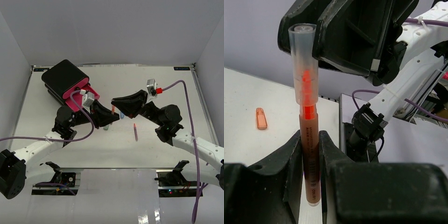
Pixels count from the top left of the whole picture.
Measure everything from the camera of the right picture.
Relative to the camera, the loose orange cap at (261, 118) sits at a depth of 20.0 inches.
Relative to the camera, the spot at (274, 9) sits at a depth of 23.5 inches.
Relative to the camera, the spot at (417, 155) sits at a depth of 26.7 inches.
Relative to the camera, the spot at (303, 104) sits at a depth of 3.7 inches.
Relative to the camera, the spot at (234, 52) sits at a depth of 26.5 inches.
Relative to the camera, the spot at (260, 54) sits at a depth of 26.8 inches.
